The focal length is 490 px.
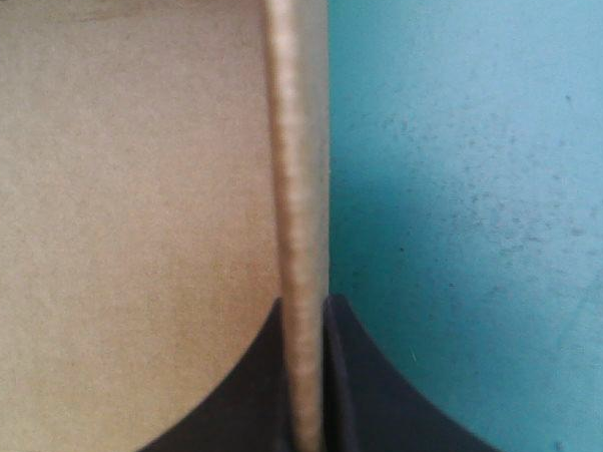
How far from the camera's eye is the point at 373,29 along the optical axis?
0.298 metres

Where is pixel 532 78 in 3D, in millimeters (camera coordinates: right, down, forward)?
(125, -80, 265)

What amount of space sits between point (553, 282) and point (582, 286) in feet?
0.042

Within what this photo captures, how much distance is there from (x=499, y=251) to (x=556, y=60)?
0.106 metres

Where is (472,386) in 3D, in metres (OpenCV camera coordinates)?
(0.087, 0.082, 0.259)

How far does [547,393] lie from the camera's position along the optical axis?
24.8cm

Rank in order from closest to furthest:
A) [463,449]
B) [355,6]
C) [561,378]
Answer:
1. [463,449]
2. [561,378]
3. [355,6]

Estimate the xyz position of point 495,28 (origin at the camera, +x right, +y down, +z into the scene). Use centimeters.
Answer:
(10.8, -11.1, 27.4)

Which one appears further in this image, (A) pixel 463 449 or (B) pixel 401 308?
(B) pixel 401 308

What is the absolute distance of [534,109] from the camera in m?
0.263

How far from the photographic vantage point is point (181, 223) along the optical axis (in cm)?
17.6

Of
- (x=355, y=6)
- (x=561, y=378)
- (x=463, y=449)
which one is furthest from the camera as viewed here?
(x=355, y=6)

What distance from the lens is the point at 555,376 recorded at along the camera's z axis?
0.812 ft

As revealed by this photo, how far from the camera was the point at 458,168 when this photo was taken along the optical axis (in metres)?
0.273

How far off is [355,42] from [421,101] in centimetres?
5.7

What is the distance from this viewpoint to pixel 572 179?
0.833ft

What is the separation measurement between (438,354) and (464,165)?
0.337 ft

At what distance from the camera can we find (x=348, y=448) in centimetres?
6.6

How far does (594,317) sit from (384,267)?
10.4cm

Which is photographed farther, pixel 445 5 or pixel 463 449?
pixel 445 5

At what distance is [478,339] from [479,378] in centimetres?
1.9

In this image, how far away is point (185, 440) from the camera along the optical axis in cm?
6.6

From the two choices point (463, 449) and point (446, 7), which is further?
point (446, 7)
